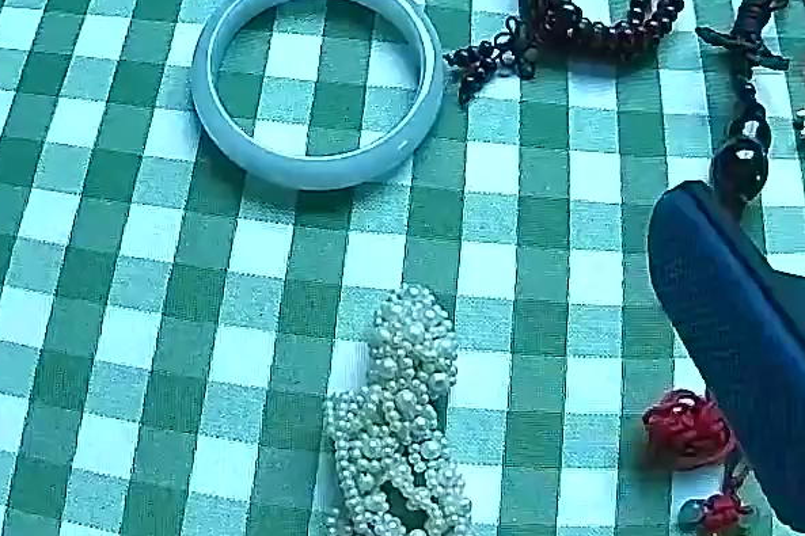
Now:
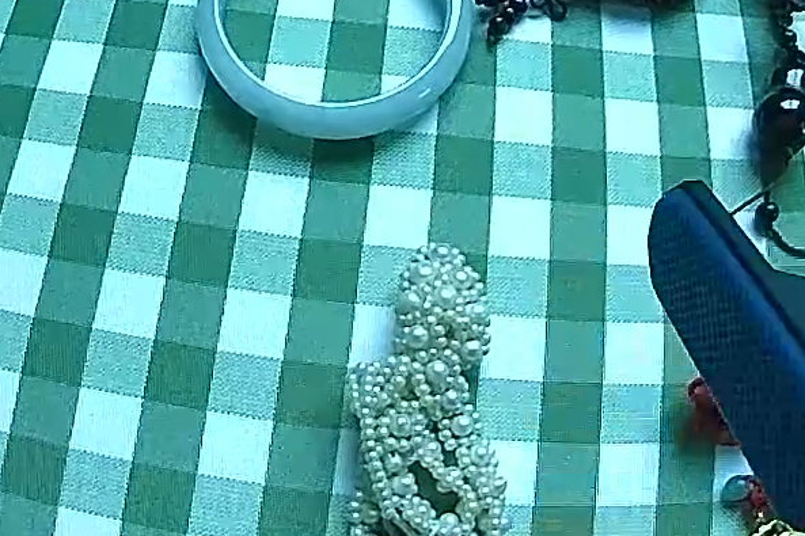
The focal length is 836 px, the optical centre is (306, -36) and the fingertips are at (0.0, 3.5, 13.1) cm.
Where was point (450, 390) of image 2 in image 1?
[418, 417]
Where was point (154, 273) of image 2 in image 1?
[150, 310]
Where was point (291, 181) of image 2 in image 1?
[276, 227]
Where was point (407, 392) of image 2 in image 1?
[378, 418]
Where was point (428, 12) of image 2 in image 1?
[404, 72]
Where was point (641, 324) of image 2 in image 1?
[601, 359]
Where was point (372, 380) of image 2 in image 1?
[346, 407]
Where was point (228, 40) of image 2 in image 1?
[220, 98]
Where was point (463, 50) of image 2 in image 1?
[436, 107]
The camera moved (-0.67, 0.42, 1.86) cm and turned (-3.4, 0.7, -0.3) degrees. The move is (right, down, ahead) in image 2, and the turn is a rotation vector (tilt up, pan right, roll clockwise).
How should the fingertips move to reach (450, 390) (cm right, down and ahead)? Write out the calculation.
In image 1: (418, 417)
Lens distortion: large, but it mostly cancels out here
With the camera's turn undone = (418, 417) rotated by (3.4, -0.7, 0.3) degrees = (402, 355)
Parallax in x = 402 − 450 = -48 px
Pixels from centre = 402 − 306 = 96 px
Depth = (focal length × move right − pixels from centre × move ahead) ÷ parallax = (836 × (-0.67) − 96 × 1.86) ÷ (-48) = (-560.12 − 178.56) ÷ (-48) = -738.68 ÷ (-48) = 15.4 cm
Right of the camera ≈ 2.9 cm
Down from the camera ≈ 8.8 cm
From the fingertips = (right, down, depth) − fingertips = (2.9, 8.8, 15.4) − (0.0, 3.5, 13.1) = (2.9, 5.3, 2.3) cm
Would the fingertips close on that exact spot? no
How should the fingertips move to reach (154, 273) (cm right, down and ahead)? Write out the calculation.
In image 1: (150, 310)
Lens distortion: too large to triangulate
Depth by eye ≈ 17.7 cm
Right of the camera ≈ -3.4 cm
Down from the camera ≈ 7.0 cm
From the fingertips = (right, down, depth) − fingertips = (-3.4, 7.0, 17.7) − (0.0, 3.5, 13.1) = (-3.4, 3.5, 4.6) cm
Would the fingertips close on that exact spot? no
